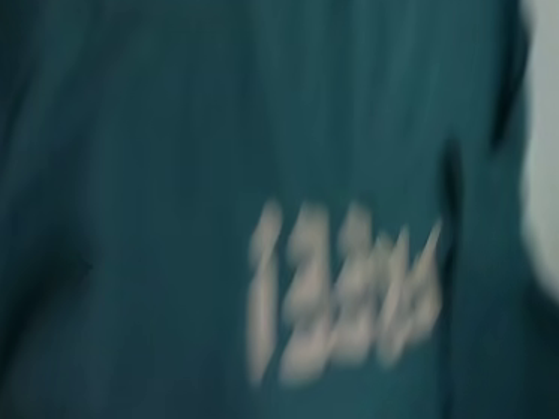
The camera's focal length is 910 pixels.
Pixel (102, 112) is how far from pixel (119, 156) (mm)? It's about 13 mm.
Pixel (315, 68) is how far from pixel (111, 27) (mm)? It's about 122 mm.
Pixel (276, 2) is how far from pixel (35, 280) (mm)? It's about 158 mm.
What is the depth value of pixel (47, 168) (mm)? 232 mm.
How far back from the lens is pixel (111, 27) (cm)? Maybe 25.7 cm.
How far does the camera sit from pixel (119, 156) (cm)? It's roughly 25.6 cm from the lens.
